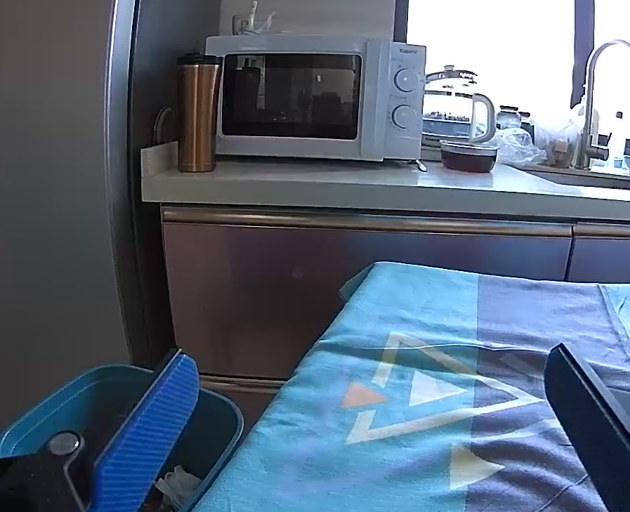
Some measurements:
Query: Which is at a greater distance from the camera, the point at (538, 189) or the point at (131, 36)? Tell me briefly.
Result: the point at (538, 189)
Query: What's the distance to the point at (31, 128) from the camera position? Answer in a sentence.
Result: Its depth is about 550 millimeters.
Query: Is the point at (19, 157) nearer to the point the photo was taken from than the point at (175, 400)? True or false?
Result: False
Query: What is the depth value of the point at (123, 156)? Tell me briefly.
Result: Estimated at 618 millimeters.
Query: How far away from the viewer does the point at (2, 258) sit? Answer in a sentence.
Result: Its depth is about 621 millimeters.
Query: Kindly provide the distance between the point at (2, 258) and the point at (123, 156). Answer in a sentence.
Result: I'd say 302 millimeters.
